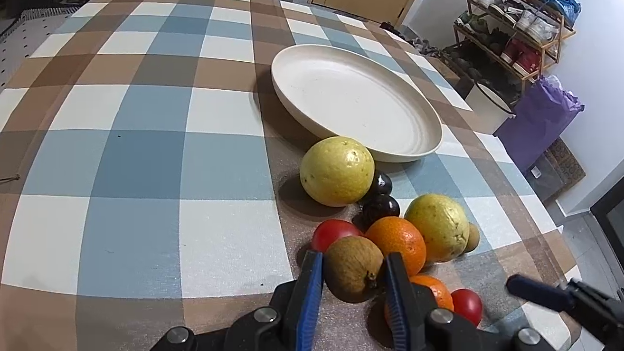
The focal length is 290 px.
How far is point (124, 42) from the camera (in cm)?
24.6
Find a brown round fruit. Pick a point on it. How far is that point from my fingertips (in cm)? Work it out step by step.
Where the fingertips would meet: at (353, 261), depth ≈ 13.1 cm
Brown round fruit: at (354, 275), depth ≈ 11.4 cm
Ahead = object depth - fingertip depth = 11.4 - 13.1 = -1.7 cm
Right of the fingertips ≈ 0.0 cm
Down from the fingertips ≈ 0.2 cm
Distance = √(ahead² + right² + down²) = √((-1.7)² + 0.0² + 0.2²) = 1.7 cm
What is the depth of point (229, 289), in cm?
15.0
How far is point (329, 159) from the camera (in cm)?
19.6
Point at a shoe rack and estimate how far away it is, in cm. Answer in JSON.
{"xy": [514, 24], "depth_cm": 134.9}
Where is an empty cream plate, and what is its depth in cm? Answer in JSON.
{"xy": [357, 108], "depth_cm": 33.6}
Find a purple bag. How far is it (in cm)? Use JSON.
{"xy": [543, 119], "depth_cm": 128.3}
